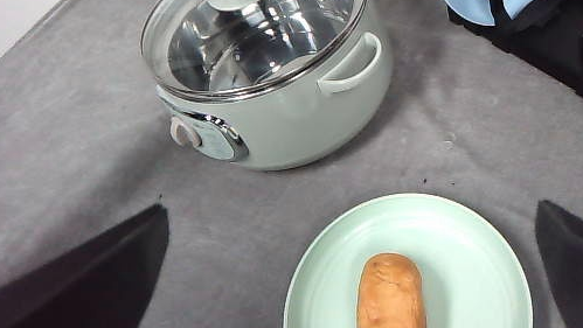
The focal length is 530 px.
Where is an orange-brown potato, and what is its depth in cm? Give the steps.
Pixel: (391, 312)
Opposite edges: (356, 313), (424, 313)
Apparent size = 424 - 356 = 68 px
Physical size ≈ 5.1 cm
Distance = focal length * physical size / apparent size = 530 * 5.1 / 68 = 39.8 cm
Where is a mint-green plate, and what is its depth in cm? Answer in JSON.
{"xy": [483, 257], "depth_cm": 44.5}
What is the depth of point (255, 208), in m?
0.554
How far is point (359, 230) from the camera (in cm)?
49.0
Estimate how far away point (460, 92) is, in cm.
58.1
